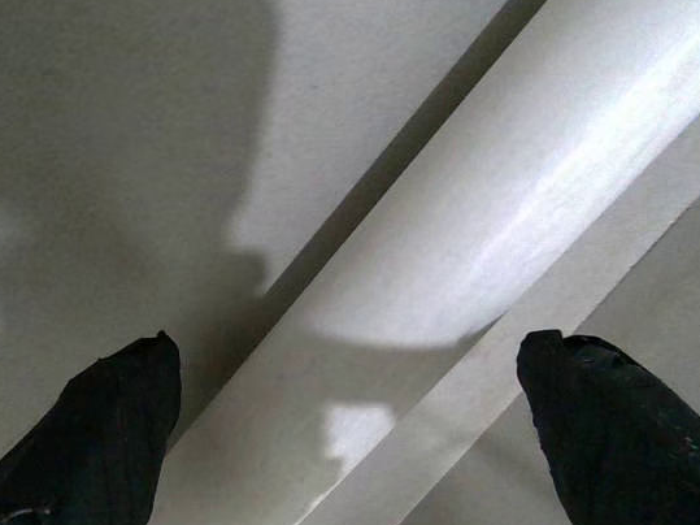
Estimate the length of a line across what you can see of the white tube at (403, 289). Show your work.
Physical size ≈ 3.3 cm
Opposite edges: (350, 238), (464, 348)
Size in the image = sqrt((464 - 350)^2 + (348 - 238)^2) = 158 px
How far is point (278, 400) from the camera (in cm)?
11.1
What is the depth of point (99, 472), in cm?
6.9
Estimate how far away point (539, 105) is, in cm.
9.4
